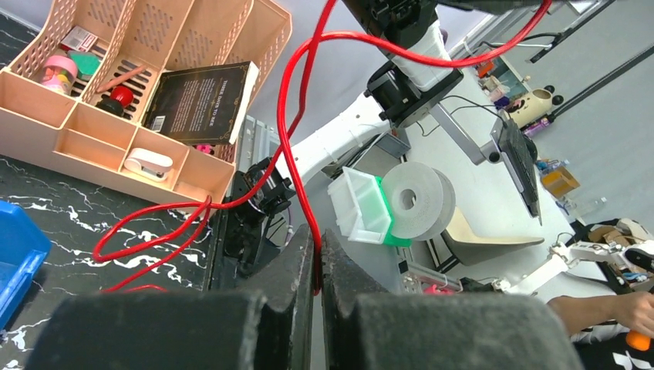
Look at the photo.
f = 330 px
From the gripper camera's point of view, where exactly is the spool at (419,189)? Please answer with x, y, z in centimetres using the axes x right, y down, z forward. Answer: (24.7, 0.2, 84.0)
